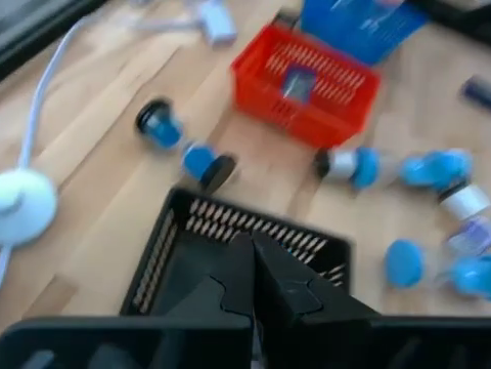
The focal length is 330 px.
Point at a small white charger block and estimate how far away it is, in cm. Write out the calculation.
Pixel: (219, 26)
Opposite edges: (203, 26), (232, 18)
Size in pixels = sqrt((232 - 203)^2 + (26 - 18)^2) = 30 px
Actual size: about 4.2 cm
Depth = focal length * actual size / size in pixels = 330 * 4.2 / 30 = 46.2 cm
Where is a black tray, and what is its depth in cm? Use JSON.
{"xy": [201, 220], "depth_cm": 28.7}
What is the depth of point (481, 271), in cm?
30.0
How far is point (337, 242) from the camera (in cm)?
26.9
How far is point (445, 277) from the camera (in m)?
0.315
